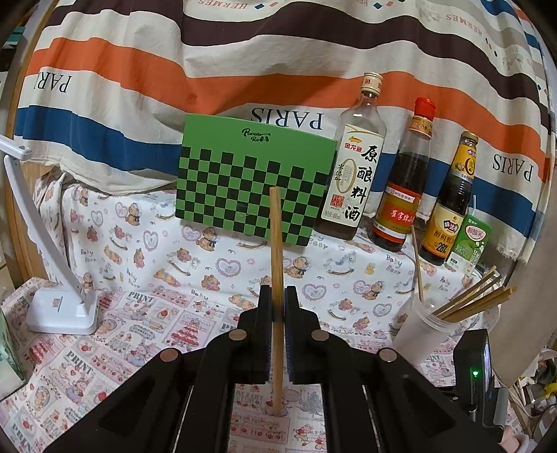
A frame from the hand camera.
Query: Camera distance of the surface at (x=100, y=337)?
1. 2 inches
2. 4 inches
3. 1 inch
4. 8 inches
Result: 4.
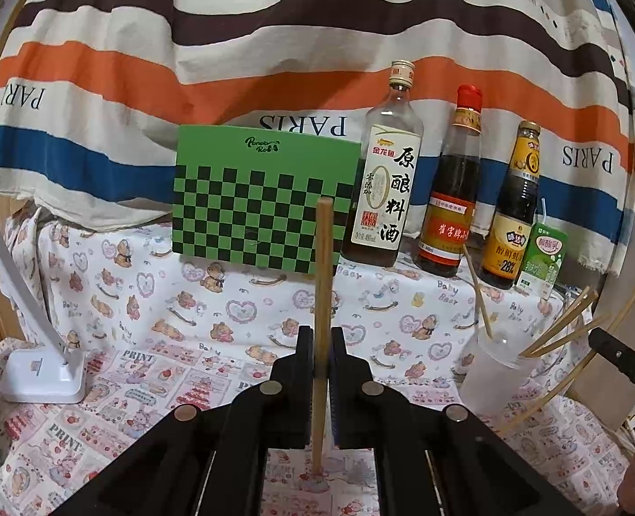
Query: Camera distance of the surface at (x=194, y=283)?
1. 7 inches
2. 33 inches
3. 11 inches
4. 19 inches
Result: 3.
